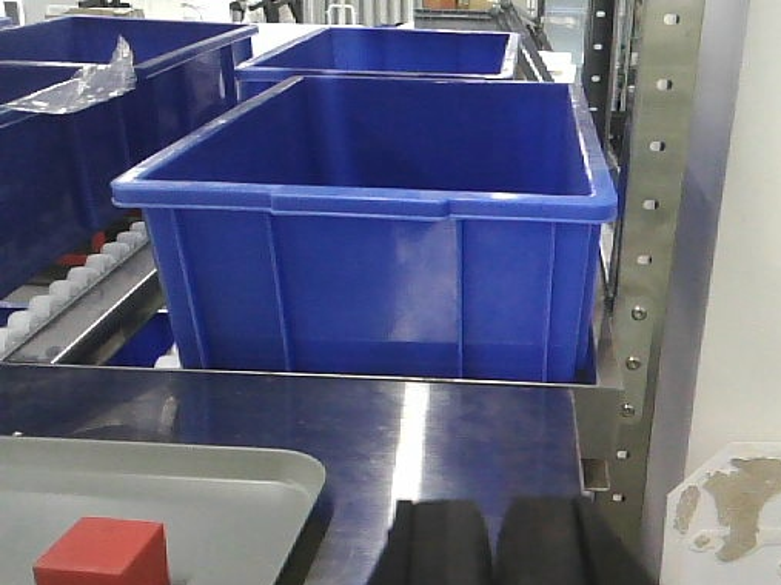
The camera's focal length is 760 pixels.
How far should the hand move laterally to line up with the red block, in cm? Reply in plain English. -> 14.5 centimeters left, roughly.
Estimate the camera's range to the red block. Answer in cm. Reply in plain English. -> Around 29.1 centimeters.
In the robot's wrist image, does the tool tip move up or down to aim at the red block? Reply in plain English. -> Down, toward the red block.
